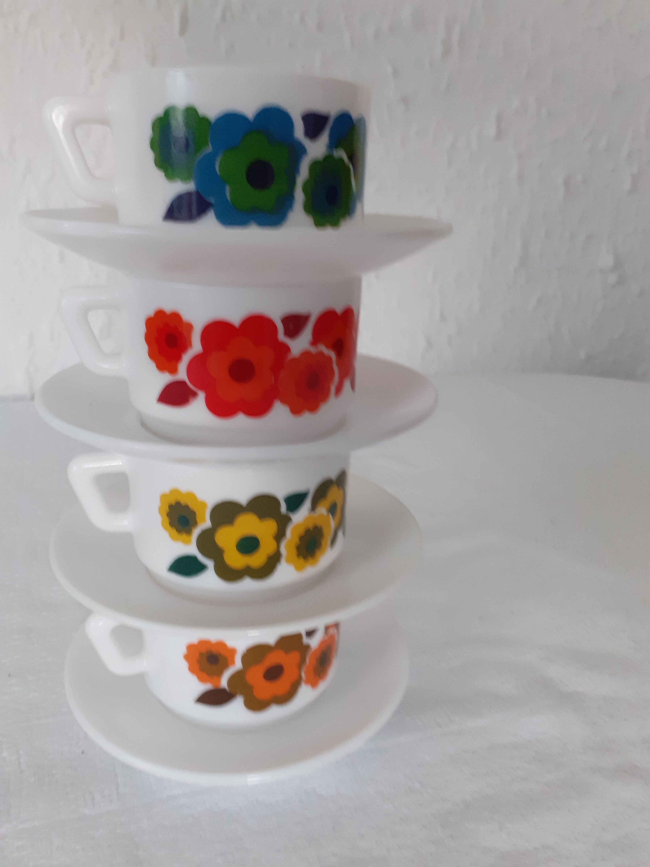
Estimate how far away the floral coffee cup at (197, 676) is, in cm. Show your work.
Opposite edges: (86, 633), (340, 643)
True span ≈ 10.3 cm
Apparent span = √((340 − 86)² + (643 − 633)²) = 254 px
Focal length ≈ 680 px
Distance = focal length × true span / apparent span = 680 × 10.3 / 254 = 27.6 cm
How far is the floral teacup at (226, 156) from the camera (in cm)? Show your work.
Opposite edges: (53, 144), (365, 148)
True span ≈ 10.2 cm
Apparent span = √((365 − 53)² + (148 − 144)²) = 312 px
Distance = focal length × true span / apparent span = 680 × 10.2 / 312 = 22.2 cm
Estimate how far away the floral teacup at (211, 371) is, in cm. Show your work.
Opposite edges: (64, 322), (358, 324)
True span ≈ 10.5 cm
Apparent span = √((358 − 64)² + (324 − 322)²) = 294 px
Distance = focal length × true span / apparent span = 680 × 10.5 / 294 = 24.3 cm
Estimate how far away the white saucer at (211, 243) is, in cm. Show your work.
Opposite edges: (21, 219), (451, 230)
True span ≈ 14.6 cm
Apparent span = √((451 − 21)² + (230 − 219)²) = 430 px
Distance = focal length × true span / apparent span = 680 × 14.6 / 430 = 23.1 cm
